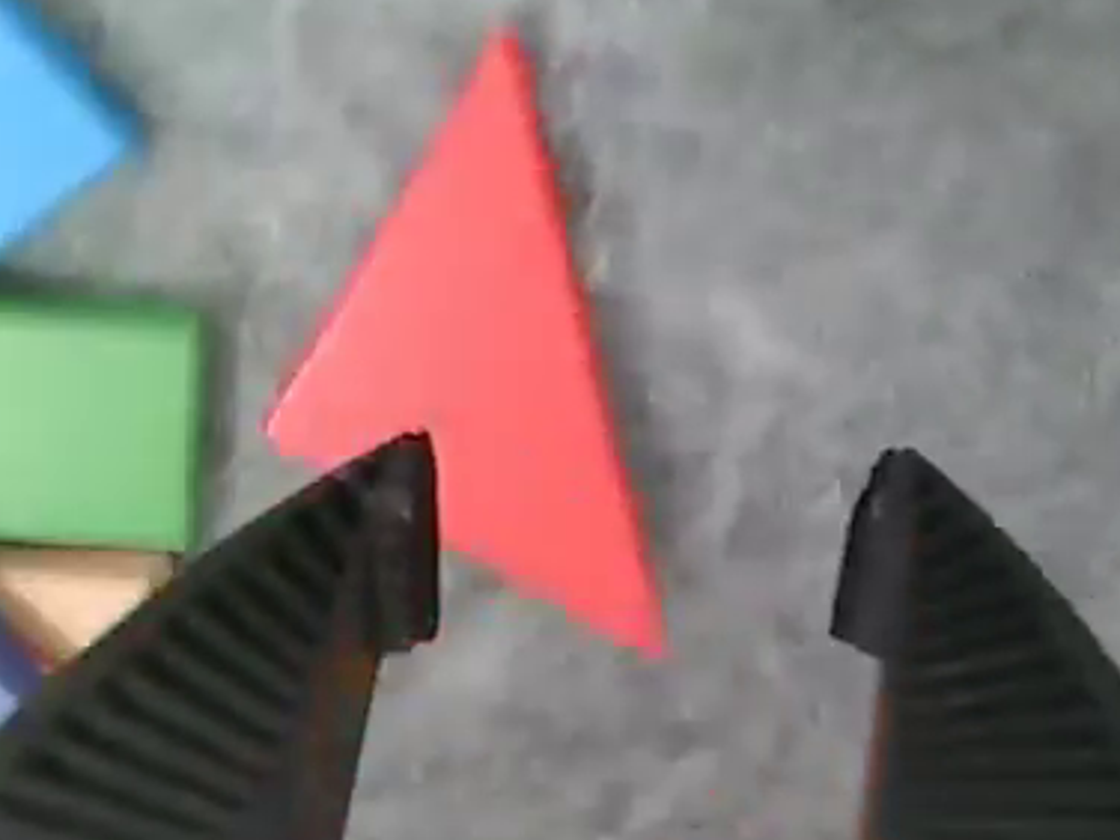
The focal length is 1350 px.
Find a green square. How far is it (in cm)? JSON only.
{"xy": [72, 397], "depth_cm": 19.2}
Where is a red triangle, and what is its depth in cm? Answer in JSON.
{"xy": [454, 338], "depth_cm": 19.4}
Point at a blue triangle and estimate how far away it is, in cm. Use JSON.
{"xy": [31, 129], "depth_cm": 18.1}
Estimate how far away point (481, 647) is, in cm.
21.4
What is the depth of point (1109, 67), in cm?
18.9
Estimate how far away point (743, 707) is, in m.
0.218
